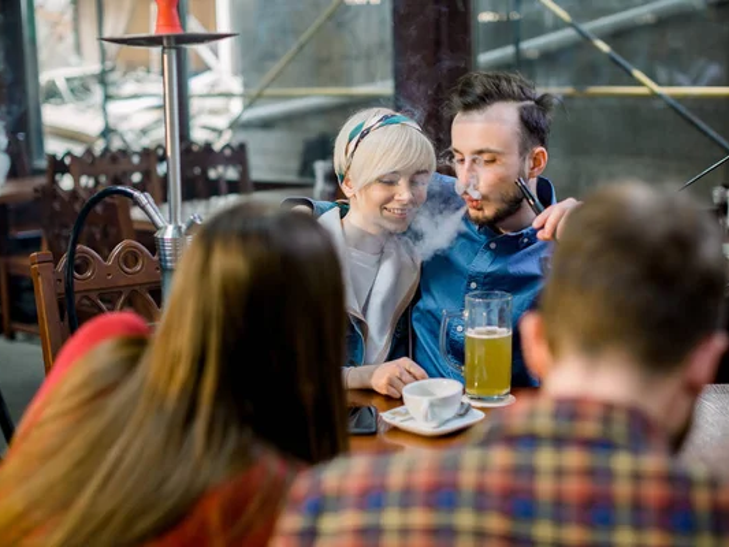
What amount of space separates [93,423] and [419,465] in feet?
1.24

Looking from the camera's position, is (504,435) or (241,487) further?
(241,487)

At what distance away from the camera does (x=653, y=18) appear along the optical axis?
5957mm

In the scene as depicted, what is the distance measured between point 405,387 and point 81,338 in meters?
0.71

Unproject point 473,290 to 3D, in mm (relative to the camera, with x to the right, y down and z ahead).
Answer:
(236, 37, 2184)

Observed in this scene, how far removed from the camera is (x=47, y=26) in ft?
25.0

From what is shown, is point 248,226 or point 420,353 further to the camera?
point 420,353

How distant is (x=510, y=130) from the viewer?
2.26 meters

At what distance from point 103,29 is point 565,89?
12.2 ft

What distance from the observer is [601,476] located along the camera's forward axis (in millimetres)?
767

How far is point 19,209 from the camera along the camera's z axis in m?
7.05

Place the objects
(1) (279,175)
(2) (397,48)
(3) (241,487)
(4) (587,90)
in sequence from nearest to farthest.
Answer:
(3) (241,487) < (2) (397,48) < (4) (587,90) < (1) (279,175)

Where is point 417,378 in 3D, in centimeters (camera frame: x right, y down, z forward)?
(10, 20, 194)

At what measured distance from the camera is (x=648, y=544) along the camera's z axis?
75 centimetres

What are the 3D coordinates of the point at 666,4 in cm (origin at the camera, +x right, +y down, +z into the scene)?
(178, -158, 594)

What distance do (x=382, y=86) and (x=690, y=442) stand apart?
17.3ft

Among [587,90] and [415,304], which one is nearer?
[415,304]

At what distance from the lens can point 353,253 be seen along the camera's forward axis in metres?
2.16

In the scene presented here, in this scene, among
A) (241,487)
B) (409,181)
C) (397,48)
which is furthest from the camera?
(397,48)

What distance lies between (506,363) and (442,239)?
46 cm

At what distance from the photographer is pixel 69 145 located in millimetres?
7681

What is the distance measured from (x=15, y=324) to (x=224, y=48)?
289cm

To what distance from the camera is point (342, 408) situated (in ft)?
3.62
